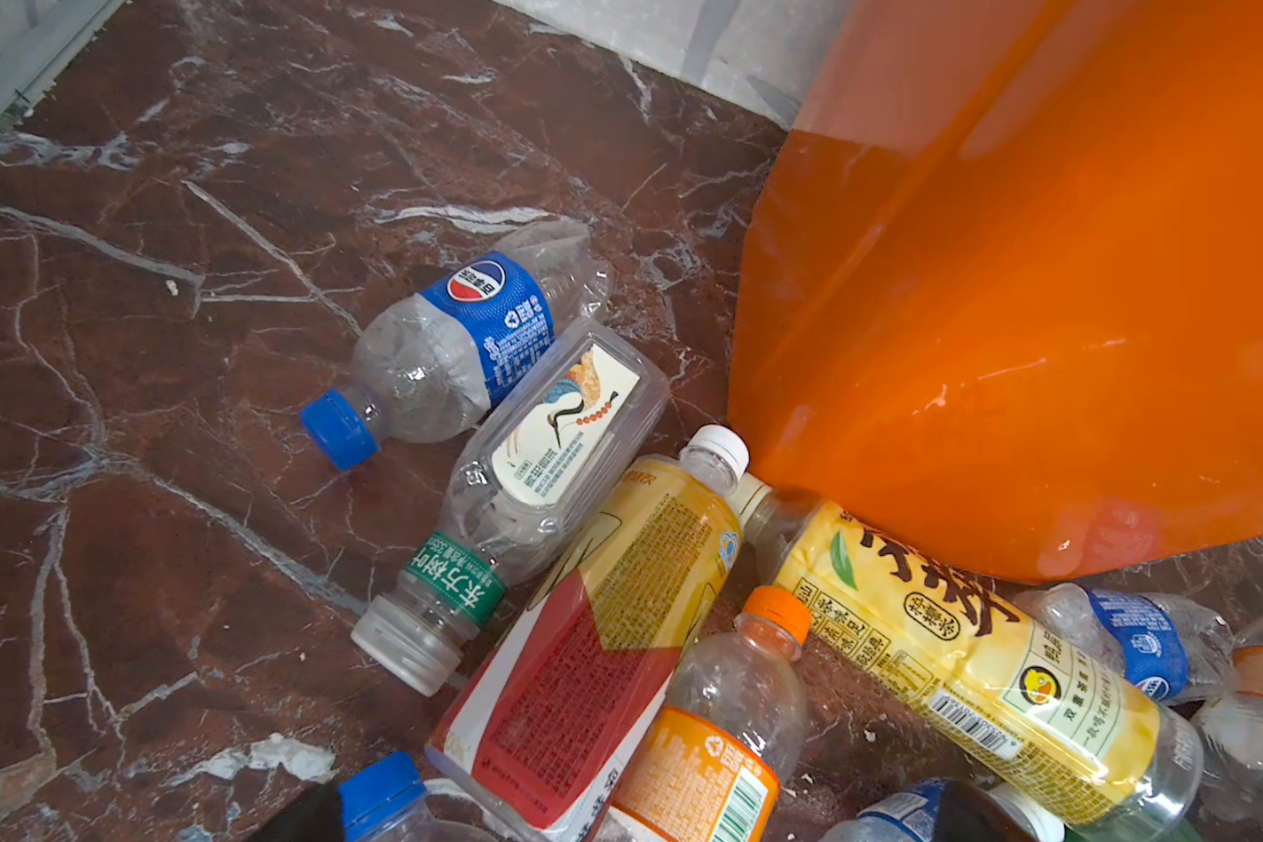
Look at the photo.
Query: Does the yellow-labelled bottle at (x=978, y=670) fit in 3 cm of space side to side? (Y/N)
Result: N
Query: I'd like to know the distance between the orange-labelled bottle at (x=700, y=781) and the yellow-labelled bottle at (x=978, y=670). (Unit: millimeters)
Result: 136 mm
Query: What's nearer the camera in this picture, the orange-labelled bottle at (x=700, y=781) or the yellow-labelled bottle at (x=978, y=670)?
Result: The orange-labelled bottle
